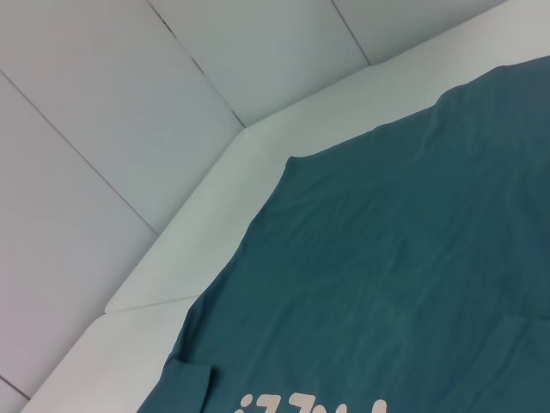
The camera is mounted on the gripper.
the spot at 259,76 camera distance (cm) = 116.9
Distance (the spot at 295,224, the spot at 311,366) (cm) = 27.0
measured depth of the spot at 350,211 (cm) = 64.4
the spot at 534,130 observed depth (cm) = 53.2
the spot at 489,207–the spot at 350,211 distance (cm) = 19.1
the spot at 299,369 camera depth (cm) = 48.1
